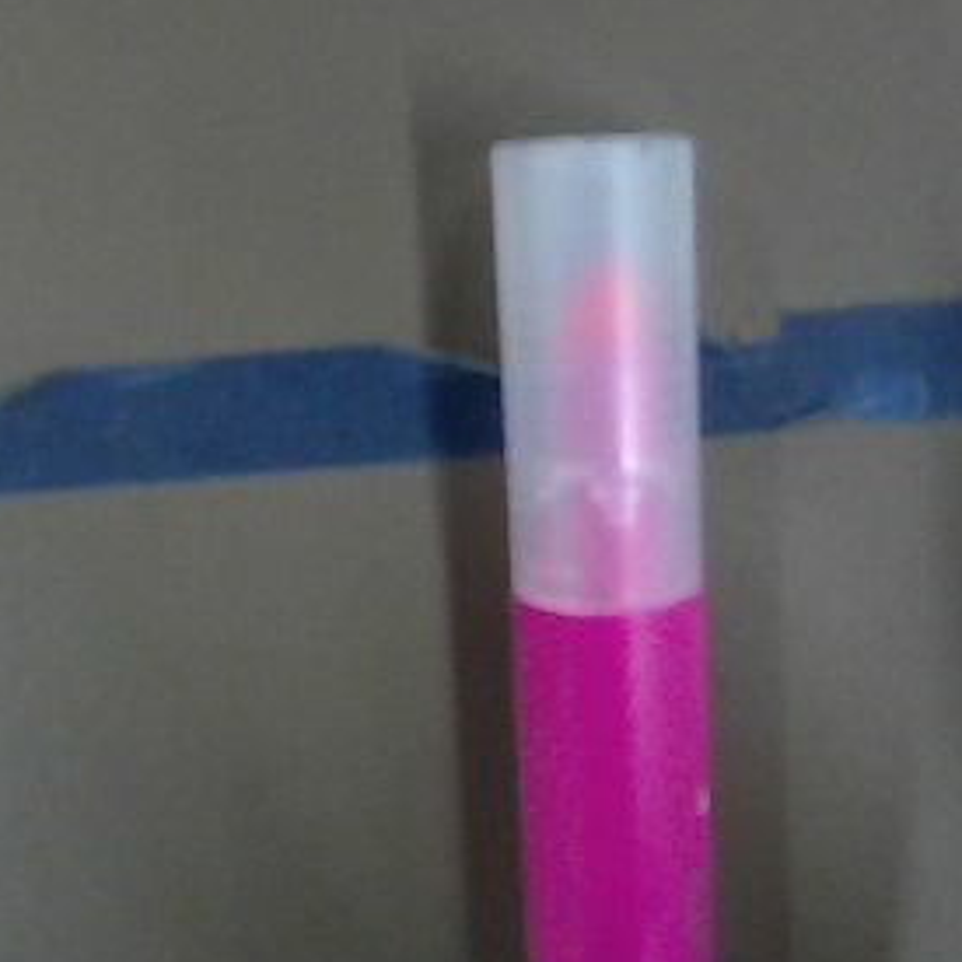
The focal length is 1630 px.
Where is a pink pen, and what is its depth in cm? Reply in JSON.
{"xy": [596, 211], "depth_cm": 12.1}
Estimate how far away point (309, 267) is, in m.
0.132
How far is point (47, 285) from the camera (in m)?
0.132
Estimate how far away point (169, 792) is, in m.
0.142
